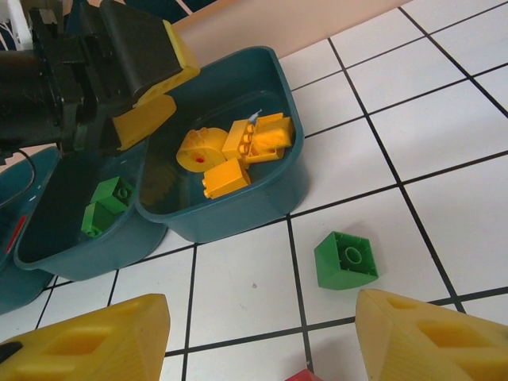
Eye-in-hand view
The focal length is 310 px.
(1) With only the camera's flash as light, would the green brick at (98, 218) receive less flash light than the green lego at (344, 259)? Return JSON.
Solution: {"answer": "yes"}
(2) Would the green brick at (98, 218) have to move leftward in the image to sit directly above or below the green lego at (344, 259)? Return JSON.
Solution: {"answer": "no"}
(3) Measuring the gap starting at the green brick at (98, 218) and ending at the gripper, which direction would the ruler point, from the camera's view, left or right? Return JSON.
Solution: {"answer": "right"}
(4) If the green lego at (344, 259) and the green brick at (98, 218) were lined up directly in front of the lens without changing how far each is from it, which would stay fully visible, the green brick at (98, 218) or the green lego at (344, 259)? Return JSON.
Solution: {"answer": "the green lego"}
